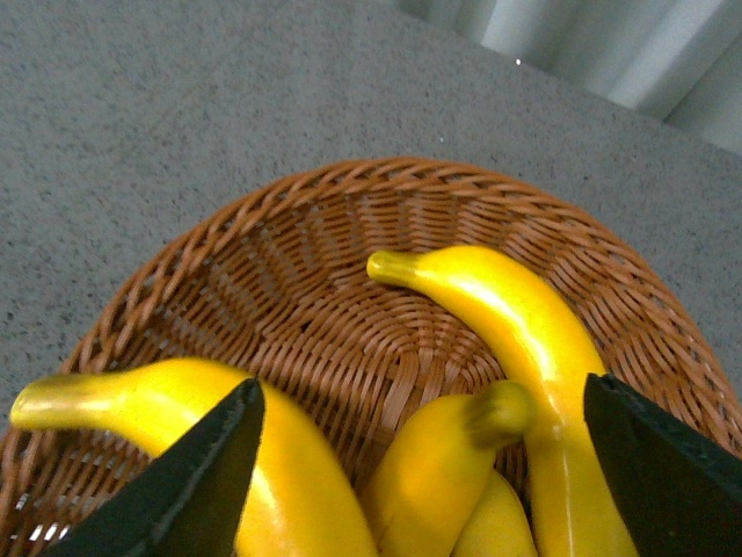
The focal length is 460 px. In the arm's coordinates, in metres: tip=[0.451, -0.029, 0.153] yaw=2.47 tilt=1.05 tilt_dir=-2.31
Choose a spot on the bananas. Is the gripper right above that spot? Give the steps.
Bananas: at (515, 319)
Going straight down, the gripper lands at: (356, 468)
Error right in the picture: about 0.066 m
Error up in the picture: about 0.059 m
Picture right, in the arm's axes = (cos(yaw), sin(yaw)) = (cos(2.47), sin(2.47)) = (-0.783, 0.622)
Picture up, in the arm's axes = (-sin(yaw), cos(yaw)) = (-0.622, -0.783)
Move = error right * picture right + error up * picture up = 0.066 * (-0.783, 0.622) + 0.059 * (-0.622, -0.783) = (-0.088, -0.005) m
New position = tip + move = (0.451, -0.029) + (-0.088, -0.005) = (0.363, -0.034) m
Distance to move = sqrt((-0.088)^2 + (-0.005)^2) = 0.088 m
Lined up (within 0.02 m)? 0.088 >= 0.02, so no
